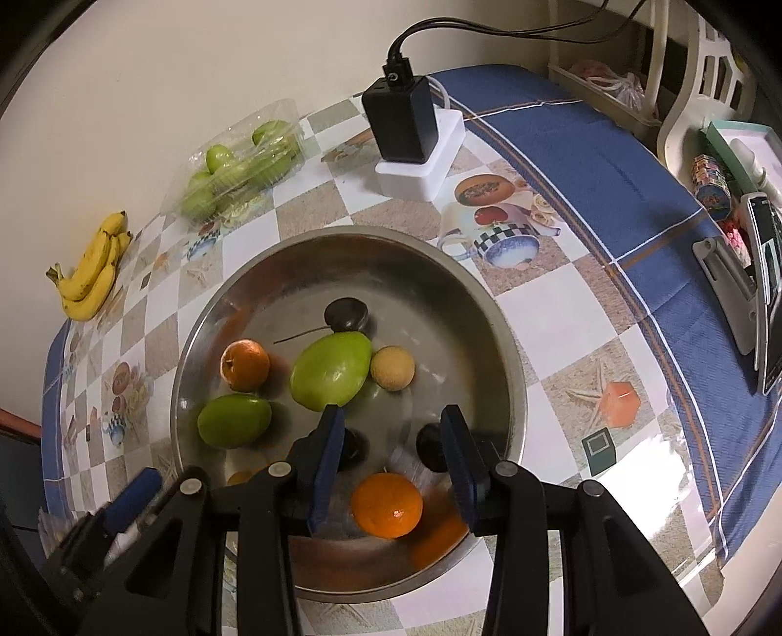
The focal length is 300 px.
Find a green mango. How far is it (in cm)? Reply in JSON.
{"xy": [330, 372], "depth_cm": 15.9}
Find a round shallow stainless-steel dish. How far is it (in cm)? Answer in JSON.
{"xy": [427, 306], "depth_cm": 18.6}
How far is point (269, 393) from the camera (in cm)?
19.7
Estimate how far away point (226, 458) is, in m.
0.18
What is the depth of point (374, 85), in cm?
16.0
